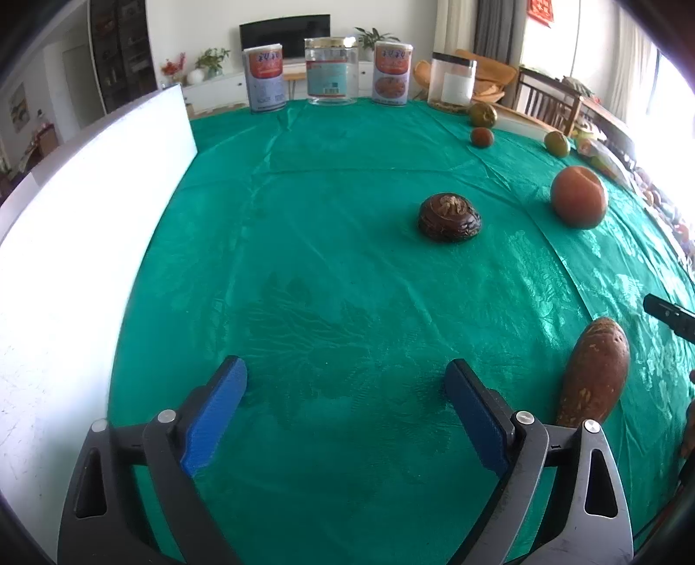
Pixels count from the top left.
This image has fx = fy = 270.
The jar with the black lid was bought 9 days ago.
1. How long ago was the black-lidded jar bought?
9 days ago
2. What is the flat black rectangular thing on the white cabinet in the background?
It looks like a television.
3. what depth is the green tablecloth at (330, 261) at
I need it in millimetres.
About 157 millimeters from the camera.
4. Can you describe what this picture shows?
A gripper with two blue-padded fingers reaches over a table with a green cover, where fruit-like items, a dark carved-looking round object and some containers sit, with a living space behind.
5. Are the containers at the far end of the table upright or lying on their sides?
They are standing upright.
